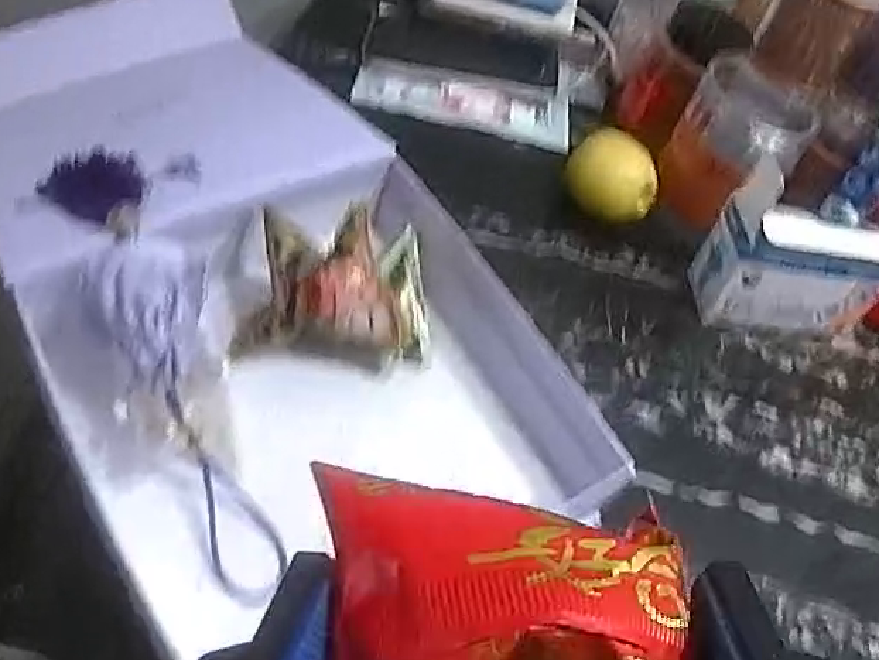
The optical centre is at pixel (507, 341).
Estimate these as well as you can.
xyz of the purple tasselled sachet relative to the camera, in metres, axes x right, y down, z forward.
[-0.158, -0.022, 0.347]
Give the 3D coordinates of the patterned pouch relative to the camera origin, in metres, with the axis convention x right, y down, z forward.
[-0.076, -0.028, 0.398]
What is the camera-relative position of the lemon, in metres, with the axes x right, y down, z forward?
[0.062, -0.111, 0.528]
